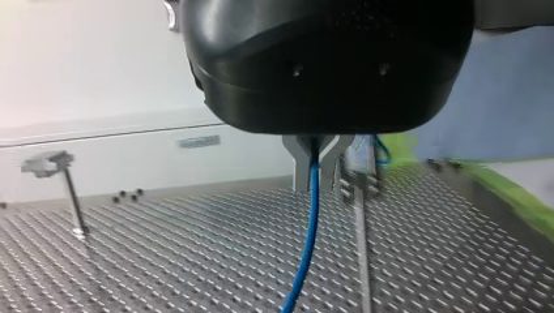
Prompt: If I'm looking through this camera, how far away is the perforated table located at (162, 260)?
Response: roughly 0.44 m

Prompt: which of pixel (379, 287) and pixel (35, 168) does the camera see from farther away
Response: pixel (35, 168)

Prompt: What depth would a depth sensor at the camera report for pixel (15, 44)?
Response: roughly 1.31 m

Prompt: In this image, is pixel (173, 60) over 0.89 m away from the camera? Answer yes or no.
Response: yes

